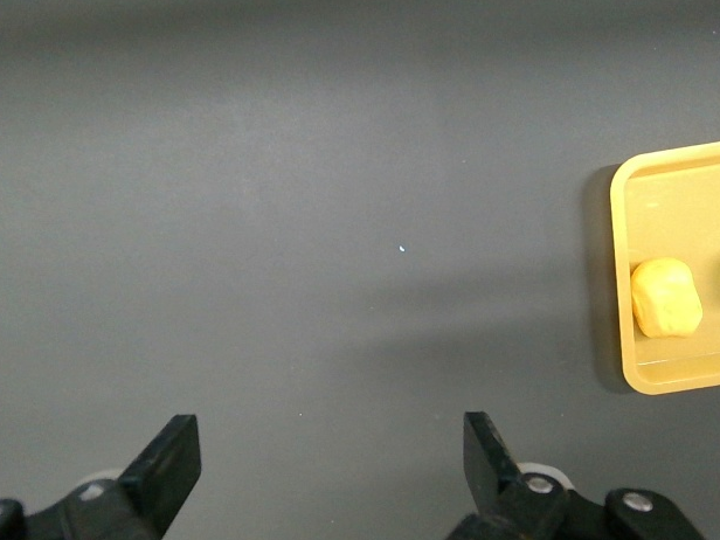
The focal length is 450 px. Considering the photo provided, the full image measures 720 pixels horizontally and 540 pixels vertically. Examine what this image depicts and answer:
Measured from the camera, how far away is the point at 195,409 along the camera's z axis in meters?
0.530

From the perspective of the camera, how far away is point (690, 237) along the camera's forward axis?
0.501 meters

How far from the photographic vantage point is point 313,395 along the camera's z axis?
0.529m

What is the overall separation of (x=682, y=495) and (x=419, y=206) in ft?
1.586

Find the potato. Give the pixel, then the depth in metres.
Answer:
(666, 298), 0.463 metres

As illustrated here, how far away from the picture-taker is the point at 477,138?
485 millimetres

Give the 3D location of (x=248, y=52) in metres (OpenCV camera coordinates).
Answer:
(-0.116, -0.227, 0.471)

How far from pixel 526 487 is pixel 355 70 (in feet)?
1.490

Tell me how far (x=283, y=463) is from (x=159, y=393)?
0.168m

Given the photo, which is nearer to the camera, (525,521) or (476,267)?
(525,521)

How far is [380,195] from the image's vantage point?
0.494m

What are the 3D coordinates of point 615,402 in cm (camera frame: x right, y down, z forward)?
(30.3, 15.8, 53.3)

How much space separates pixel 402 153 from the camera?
488 millimetres

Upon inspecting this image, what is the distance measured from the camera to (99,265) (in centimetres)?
50.4

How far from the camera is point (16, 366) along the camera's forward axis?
52.1 centimetres

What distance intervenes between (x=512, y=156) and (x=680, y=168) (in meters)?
0.184

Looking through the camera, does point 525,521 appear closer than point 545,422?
Yes

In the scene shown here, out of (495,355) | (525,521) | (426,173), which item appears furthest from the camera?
(495,355)
